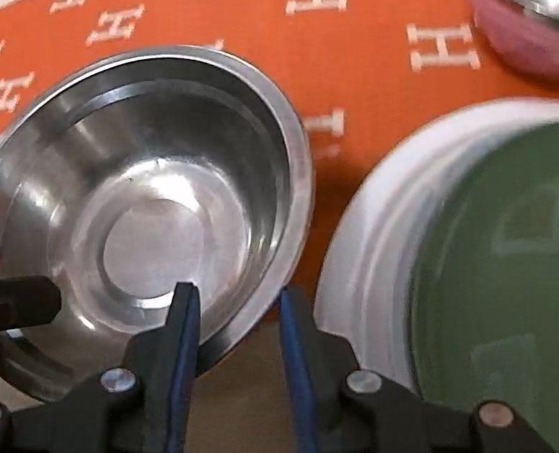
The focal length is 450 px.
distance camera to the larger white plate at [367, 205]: 18.9cm
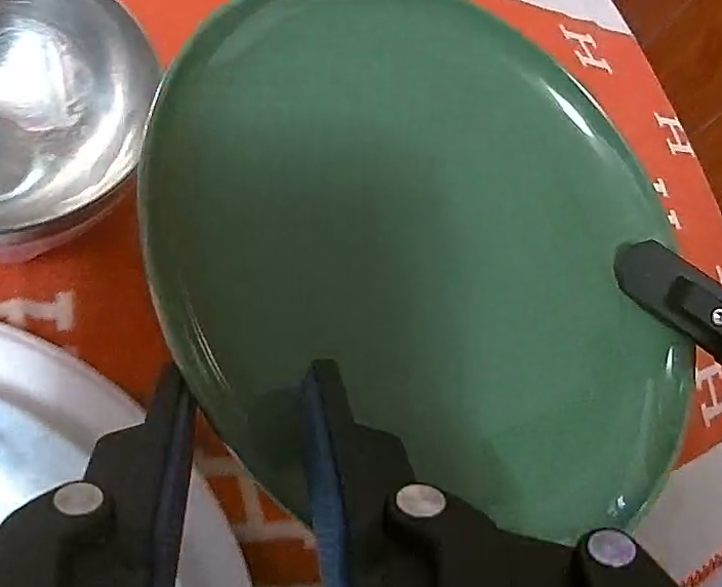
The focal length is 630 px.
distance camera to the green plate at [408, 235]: 16.6cm
